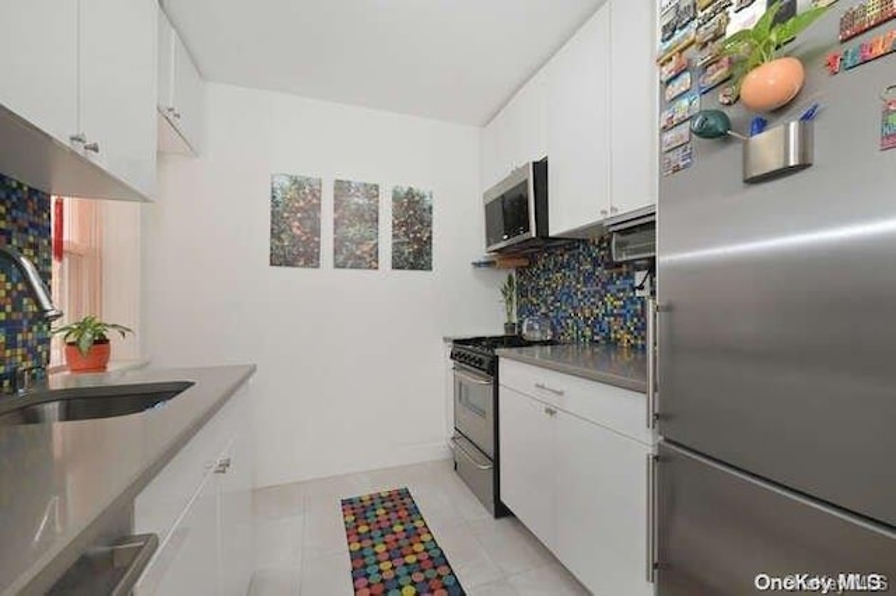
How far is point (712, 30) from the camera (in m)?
1.053
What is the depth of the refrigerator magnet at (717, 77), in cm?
103.9
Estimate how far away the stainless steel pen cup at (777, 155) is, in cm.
85.4
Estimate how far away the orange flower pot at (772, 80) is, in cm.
85.8
